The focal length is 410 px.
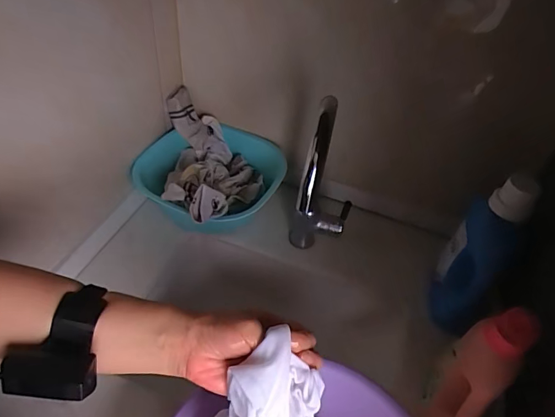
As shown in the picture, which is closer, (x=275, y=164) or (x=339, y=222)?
(x=339, y=222)

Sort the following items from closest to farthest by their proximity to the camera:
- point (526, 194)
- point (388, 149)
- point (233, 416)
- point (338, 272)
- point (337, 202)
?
1. point (233, 416)
2. point (526, 194)
3. point (338, 272)
4. point (337, 202)
5. point (388, 149)

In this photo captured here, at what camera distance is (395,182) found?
50.97 inches

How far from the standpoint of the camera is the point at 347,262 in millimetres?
795

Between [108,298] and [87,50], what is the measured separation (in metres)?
0.386

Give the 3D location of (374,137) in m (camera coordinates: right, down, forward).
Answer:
(0.306, -0.224, 1.293)

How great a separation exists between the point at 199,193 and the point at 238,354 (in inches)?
14.39

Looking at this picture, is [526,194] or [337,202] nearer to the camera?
[526,194]

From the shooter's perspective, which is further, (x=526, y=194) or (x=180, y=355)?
(x=526, y=194)

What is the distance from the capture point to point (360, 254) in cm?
80.9

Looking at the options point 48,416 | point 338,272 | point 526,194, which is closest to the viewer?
point 48,416

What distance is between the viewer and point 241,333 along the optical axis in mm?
367

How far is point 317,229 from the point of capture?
0.776 metres

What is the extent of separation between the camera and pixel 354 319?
0.825 m

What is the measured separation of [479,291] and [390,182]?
69.5 centimetres

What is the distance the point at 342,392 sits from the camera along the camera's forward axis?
53.4cm

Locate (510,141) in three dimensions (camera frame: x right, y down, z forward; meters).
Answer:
(0.645, -0.186, 1.136)

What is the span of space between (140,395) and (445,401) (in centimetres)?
41.5

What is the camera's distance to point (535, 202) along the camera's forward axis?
1.938ft

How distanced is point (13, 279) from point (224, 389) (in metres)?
0.210

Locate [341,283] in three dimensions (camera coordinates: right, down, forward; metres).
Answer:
(0.125, 0.147, 0.798)

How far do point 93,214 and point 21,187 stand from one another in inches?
7.05

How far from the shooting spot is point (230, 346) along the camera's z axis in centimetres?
36.6
